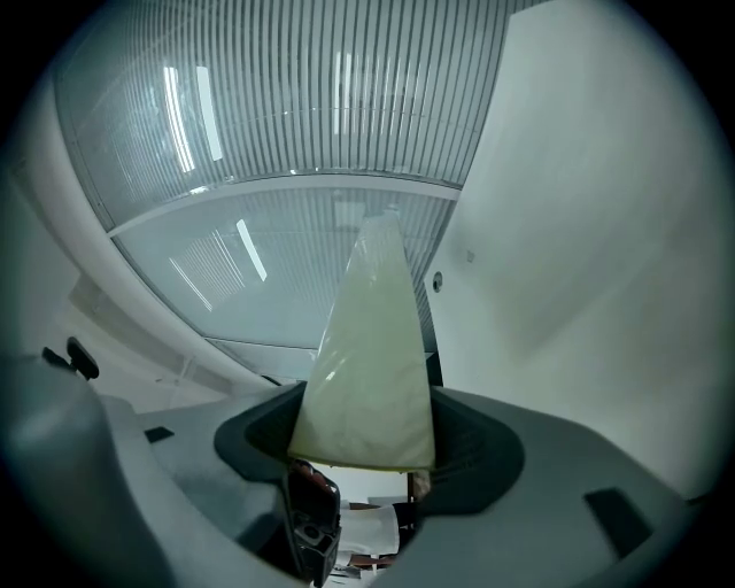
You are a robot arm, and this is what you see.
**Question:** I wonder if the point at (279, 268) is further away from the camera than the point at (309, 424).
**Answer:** yes

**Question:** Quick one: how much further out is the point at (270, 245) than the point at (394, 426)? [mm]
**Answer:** 452 millimeters

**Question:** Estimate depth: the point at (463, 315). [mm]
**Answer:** 371 millimeters

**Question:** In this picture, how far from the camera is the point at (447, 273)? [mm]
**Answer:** 457 millimeters

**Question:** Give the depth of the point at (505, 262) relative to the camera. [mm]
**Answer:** 247 millimeters

